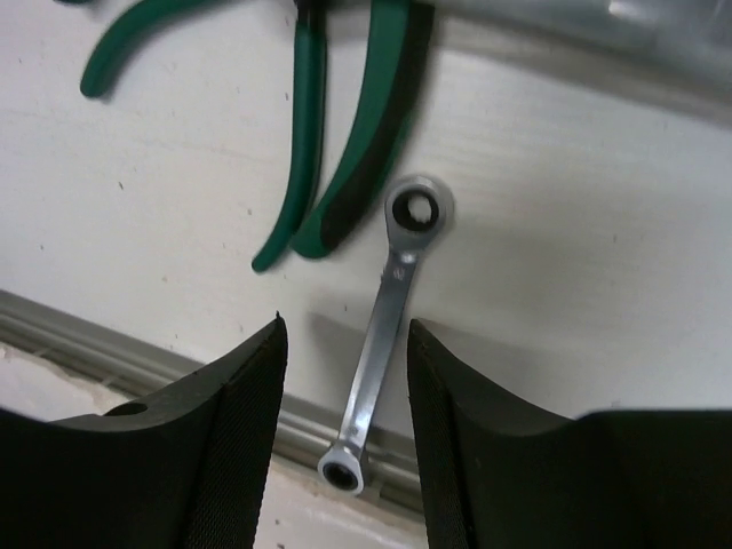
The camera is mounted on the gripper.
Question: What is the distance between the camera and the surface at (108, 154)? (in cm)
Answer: 16.7

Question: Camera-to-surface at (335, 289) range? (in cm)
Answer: 15.4

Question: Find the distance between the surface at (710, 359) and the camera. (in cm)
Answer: 12.0

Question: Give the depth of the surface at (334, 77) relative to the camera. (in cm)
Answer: 12.6

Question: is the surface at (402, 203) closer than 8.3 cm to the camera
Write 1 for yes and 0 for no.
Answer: 0

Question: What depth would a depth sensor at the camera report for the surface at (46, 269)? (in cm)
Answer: 20.7

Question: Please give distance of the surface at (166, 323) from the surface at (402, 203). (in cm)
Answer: 12.1

